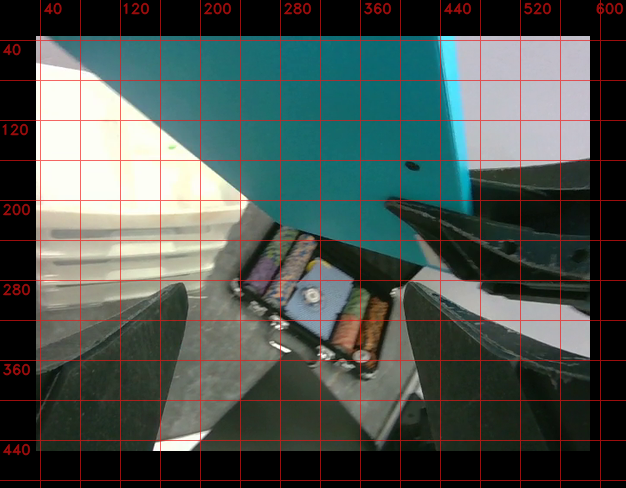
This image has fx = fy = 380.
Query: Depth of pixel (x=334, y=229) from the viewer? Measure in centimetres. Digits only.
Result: 36
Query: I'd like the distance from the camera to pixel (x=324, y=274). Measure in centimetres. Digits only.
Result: 74
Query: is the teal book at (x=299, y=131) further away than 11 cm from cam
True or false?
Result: True.
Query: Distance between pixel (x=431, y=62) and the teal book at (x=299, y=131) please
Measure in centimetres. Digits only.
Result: 10
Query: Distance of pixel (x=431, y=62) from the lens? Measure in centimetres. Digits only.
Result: 14
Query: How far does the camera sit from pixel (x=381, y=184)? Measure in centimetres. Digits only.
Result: 24
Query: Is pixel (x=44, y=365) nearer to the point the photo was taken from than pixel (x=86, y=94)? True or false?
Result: True.
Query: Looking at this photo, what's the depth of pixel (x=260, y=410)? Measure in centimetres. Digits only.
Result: 56
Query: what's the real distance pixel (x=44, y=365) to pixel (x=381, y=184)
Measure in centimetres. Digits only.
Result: 21
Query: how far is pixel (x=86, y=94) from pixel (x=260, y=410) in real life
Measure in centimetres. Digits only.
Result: 49
